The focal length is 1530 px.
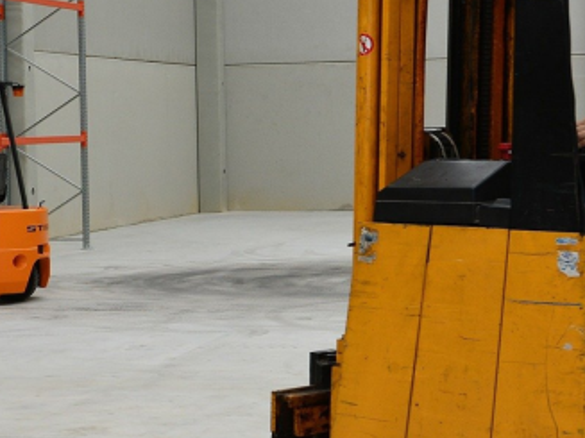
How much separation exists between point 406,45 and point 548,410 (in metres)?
1.24

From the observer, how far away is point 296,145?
86.0ft

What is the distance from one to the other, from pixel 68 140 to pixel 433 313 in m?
15.2

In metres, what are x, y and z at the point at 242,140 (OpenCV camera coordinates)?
(-0.87, -1.36, 26.47)

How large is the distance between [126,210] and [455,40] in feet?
60.3

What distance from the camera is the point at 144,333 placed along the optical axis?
37.0ft

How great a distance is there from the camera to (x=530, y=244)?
3.97 metres

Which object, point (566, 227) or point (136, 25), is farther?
point (136, 25)

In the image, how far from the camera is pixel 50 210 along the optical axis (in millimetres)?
20470

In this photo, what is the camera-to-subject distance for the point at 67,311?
41.5 feet

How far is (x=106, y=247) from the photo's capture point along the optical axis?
1921cm

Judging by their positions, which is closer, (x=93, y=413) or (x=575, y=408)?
(x=575, y=408)

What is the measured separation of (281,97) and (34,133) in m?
6.80

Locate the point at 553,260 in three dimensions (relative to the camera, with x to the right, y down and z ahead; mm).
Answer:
(659, 104, 3923)

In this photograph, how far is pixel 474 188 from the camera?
410 cm

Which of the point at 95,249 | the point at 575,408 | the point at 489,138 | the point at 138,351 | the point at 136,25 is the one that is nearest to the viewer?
the point at 575,408

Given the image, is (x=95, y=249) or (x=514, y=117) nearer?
(x=514, y=117)

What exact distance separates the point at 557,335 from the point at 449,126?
1.16m

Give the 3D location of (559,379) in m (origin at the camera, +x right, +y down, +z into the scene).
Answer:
(0.67, 0.41, 3.92)

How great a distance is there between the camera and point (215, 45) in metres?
26.3

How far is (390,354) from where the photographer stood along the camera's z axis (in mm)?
4259

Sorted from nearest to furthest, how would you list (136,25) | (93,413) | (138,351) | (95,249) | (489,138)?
1. (489,138)
2. (93,413)
3. (138,351)
4. (95,249)
5. (136,25)

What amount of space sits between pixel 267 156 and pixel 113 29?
4.65 m
